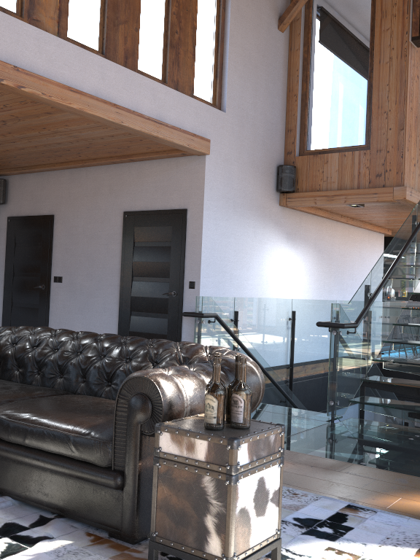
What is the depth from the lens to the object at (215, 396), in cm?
261.6
